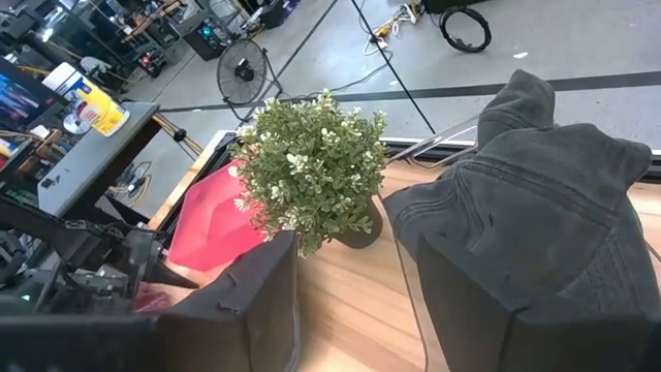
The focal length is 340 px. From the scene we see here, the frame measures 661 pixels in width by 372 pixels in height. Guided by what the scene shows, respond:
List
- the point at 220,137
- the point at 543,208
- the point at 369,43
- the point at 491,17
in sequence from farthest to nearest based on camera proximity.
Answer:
the point at 369,43
the point at 491,17
the point at 220,137
the point at 543,208

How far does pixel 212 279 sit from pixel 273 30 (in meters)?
4.23

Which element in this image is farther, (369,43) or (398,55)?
(369,43)

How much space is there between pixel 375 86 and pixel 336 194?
2.12 meters

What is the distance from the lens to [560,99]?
144.5cm

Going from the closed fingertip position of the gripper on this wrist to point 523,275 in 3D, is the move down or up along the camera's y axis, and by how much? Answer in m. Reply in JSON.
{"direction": "down", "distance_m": 0.038}

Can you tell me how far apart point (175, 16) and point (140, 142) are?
5.35 metres

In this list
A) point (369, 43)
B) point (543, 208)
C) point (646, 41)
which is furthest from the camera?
point (369, 43)

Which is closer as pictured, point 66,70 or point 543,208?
point 543,208

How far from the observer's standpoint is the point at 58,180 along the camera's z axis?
3.653 ft

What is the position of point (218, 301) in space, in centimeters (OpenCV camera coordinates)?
(-2.0, 2.0, 6.0)

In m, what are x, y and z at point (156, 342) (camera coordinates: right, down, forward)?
(-0.018, 0.016, 0.035)

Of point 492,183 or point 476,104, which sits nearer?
point 492,183

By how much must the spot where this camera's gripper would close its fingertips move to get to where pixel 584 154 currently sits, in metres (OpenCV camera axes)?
(0.155, -0.041, 0.105)

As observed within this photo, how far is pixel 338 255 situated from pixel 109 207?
102.5 cm

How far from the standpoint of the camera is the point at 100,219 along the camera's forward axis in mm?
973

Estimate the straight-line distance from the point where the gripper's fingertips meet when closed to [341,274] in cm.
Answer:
36.0

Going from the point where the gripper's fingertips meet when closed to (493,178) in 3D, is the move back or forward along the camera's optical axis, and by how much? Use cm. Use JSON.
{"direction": "forward", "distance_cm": 11.9}

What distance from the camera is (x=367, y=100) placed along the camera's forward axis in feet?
7.39

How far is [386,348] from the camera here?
14.40 inches

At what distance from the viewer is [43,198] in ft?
3.51

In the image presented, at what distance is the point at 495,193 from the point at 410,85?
6.549ft

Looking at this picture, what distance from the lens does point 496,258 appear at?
22.1cm

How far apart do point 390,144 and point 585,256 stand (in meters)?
0.35

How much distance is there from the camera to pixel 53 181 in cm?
114.7

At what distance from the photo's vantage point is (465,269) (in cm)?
7.7

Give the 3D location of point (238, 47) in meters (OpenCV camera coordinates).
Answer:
(-0.775, -1.236, 2.903)
